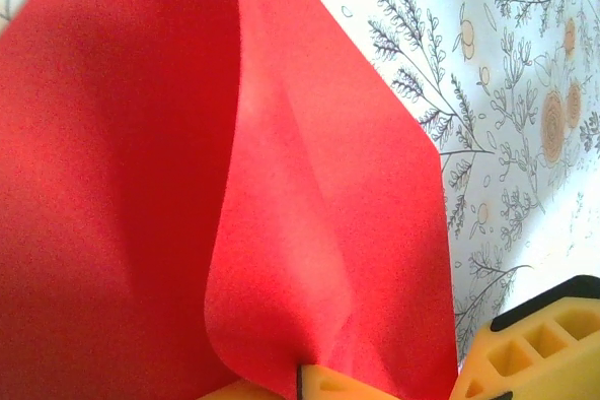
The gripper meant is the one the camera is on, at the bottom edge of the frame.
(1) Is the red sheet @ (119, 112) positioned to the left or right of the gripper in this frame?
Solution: Left.
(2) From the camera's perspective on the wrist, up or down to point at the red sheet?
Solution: Up.
